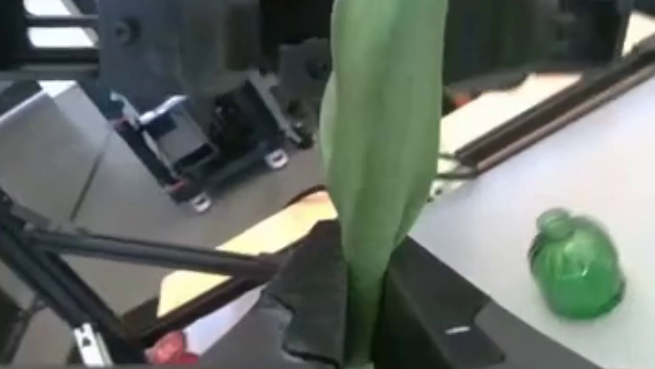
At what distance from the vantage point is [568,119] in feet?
2.129

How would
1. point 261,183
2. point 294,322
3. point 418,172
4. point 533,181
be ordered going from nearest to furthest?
point 294,322, point 418,172, point 533,181, point 261,183

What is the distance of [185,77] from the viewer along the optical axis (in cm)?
12.9

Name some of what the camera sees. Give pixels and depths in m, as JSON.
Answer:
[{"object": "long leaf", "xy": [362, 238], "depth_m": 0.095}]

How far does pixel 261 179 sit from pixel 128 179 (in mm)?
1280

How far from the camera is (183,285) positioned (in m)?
0.784

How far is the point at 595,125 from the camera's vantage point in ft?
2.056

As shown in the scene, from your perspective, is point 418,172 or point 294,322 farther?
point 418,172

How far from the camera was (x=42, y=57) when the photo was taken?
0.153m

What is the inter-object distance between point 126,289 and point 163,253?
7.155ft

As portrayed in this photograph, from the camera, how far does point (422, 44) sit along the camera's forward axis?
0.271 ft

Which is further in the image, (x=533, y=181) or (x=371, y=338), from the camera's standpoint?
(x=533, y=181)

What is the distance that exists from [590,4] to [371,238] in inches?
4.74

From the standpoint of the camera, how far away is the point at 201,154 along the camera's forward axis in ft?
9.397

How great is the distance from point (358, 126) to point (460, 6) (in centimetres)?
5.0

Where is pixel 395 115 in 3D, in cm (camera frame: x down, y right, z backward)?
(-1.0, 1.0, -8.6)

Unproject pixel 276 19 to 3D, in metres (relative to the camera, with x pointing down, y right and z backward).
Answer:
(-0.045, -0.014, -0.156)

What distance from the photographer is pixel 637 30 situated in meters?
0.724
